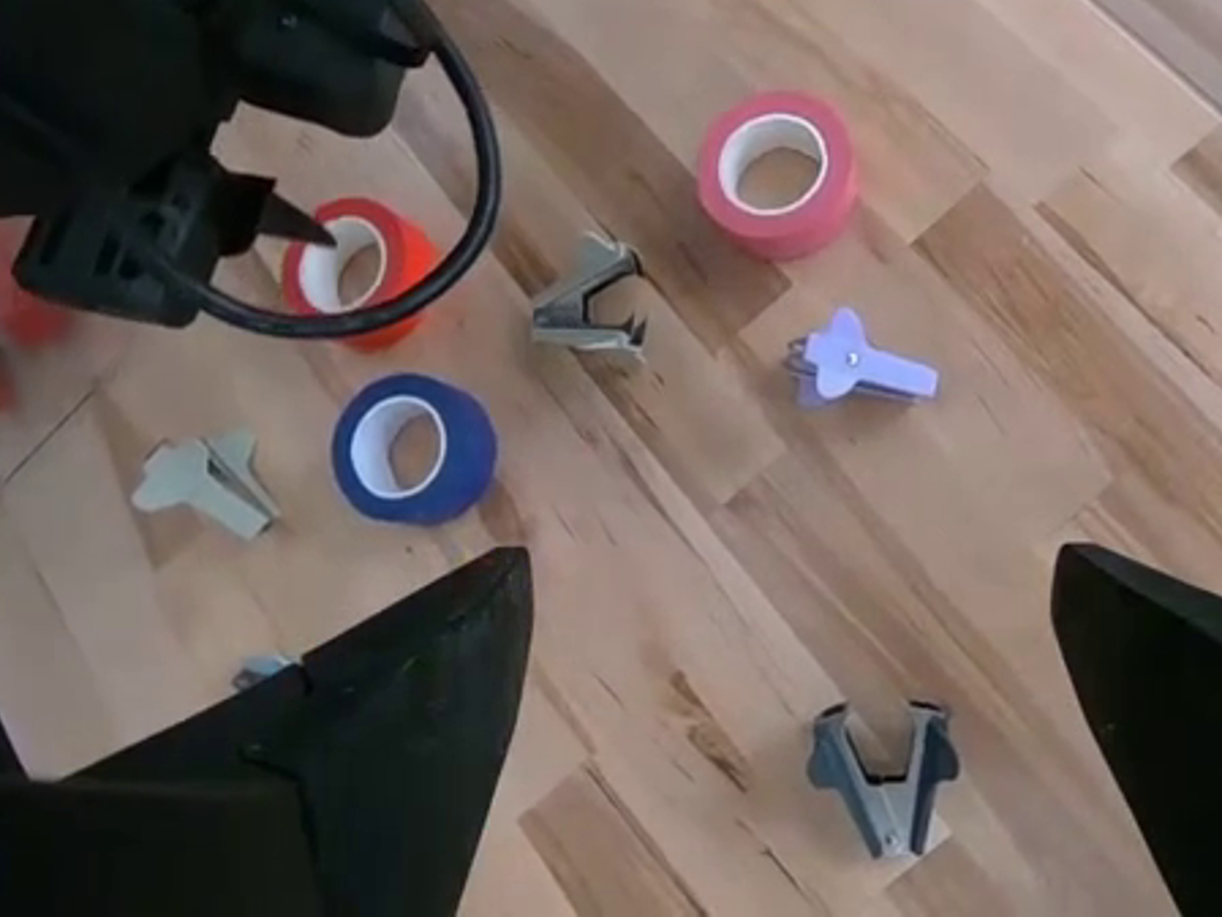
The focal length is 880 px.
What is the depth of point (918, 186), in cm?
35.7
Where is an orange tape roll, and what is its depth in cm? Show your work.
Pixel: (360, 221)
Edges: (281, 271), (427, 234)
Size in the image = √((427 − 281)² + (271 − 234)²) = 151 px
True size ≈ 6.7 cm
Depth = focal length × true size / size in the image = 880 × 6.7 / 151 = 39.0 cm
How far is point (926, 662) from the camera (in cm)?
32.5
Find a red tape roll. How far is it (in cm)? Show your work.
Pixel: (782, 118)
Edges: (777, 93), (777, 259)
Size in the image = 259 − 93 = 166 px
True size ≈ 6.7 cm
Depth = focal length × true size / size in the image = 880 × 6.7 / 166 = 35.5 cm
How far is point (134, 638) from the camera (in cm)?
39.7
